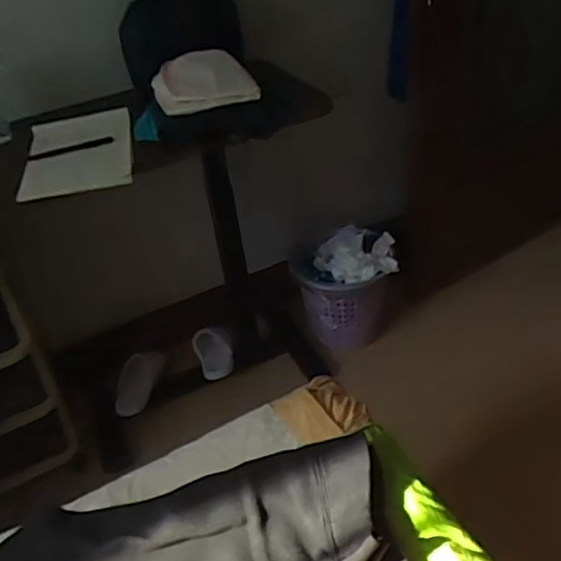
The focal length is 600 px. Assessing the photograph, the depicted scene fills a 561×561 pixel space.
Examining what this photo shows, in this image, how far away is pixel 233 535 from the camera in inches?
27.80

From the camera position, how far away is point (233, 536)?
0.706 metres

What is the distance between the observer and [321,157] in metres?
1.583

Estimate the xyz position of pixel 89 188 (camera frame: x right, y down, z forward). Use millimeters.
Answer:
(-344, -166, 1094)

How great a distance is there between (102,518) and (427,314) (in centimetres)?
151.8

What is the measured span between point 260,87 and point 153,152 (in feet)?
0.797

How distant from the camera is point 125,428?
64.63 inches

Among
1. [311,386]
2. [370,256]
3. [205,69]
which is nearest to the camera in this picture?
[311,386]

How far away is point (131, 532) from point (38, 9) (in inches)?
35.19

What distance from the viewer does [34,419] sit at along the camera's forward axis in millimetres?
1435

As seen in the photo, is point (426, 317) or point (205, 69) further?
point (426, 317)

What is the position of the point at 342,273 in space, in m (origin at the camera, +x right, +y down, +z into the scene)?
(0.174, -0.019, 1.695)

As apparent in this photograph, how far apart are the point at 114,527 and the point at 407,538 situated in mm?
344

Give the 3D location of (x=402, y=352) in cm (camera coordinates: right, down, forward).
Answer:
(40.7, 24.1, 202.2)

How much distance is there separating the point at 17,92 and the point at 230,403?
0.981 m

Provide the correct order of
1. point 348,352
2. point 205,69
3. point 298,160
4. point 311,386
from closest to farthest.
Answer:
point 311,386 < point 205,69 < point 298,160 < point 348,352

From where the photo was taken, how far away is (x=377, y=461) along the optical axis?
772 mm

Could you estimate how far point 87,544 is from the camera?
70.7cm

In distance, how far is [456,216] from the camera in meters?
2.012

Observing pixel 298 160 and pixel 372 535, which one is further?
pixel 298 160

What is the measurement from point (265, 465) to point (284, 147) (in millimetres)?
769

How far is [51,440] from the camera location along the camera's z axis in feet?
4.895

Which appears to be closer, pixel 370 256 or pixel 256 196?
pixel 256 196
